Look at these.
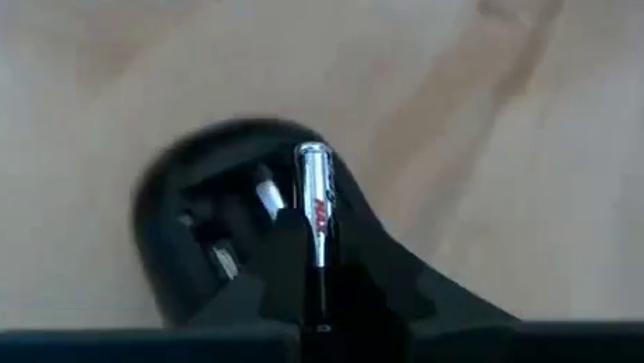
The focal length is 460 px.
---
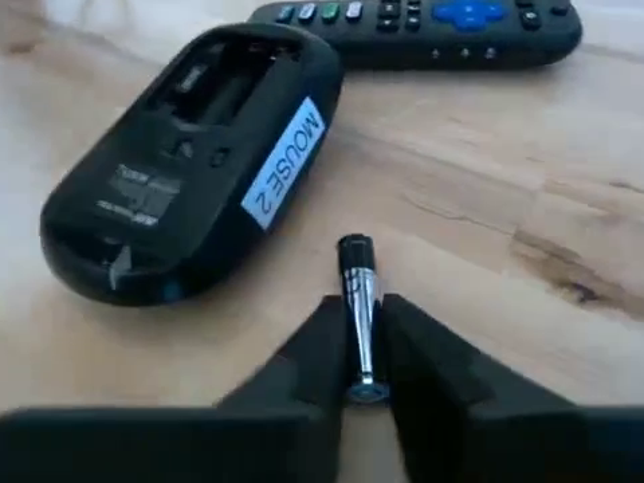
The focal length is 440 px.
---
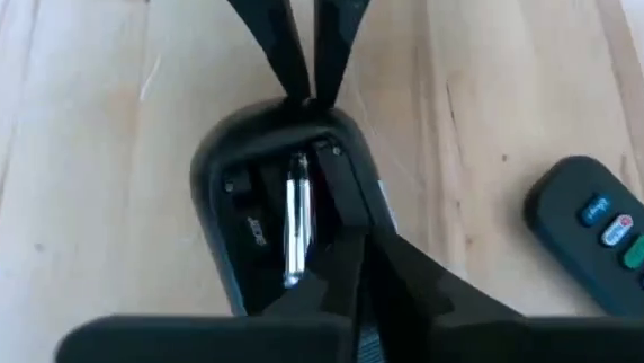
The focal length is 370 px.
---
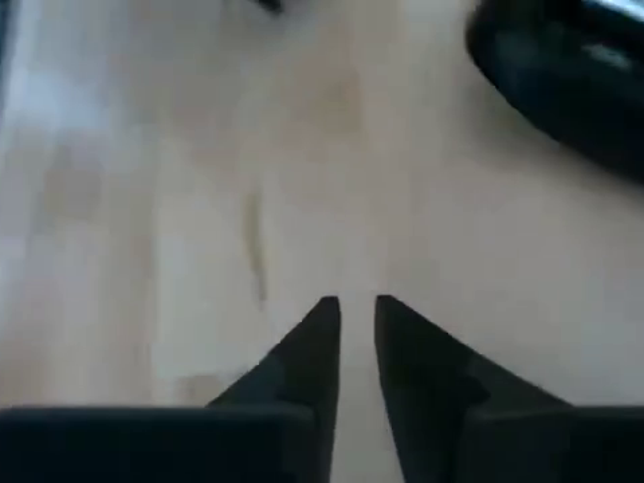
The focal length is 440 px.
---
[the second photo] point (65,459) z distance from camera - 1.4 in
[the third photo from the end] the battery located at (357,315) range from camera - 3.7 in
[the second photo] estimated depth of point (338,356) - 2.9 in
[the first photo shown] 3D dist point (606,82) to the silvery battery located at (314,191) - 6.9 in
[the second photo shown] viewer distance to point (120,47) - 7.1 in
